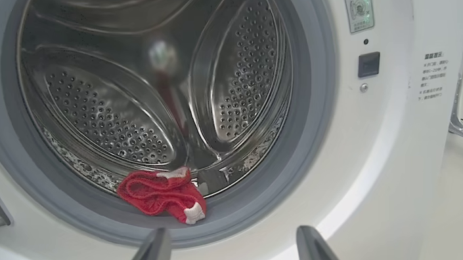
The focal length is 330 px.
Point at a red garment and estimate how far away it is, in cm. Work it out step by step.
Position in the image: (159, 191)
Edges: (127, 201), (201, 194)
Span in the image = √((201 − 127)² + (201 − 194)²) = 74 px
Physical span ≈ 8.6 cm
Depth = focal length × physical span / span in the image = 330 × 8.6 / 74 = 38.4 cm
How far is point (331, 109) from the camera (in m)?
0.312
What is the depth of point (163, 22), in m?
0.509
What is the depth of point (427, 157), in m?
0.344
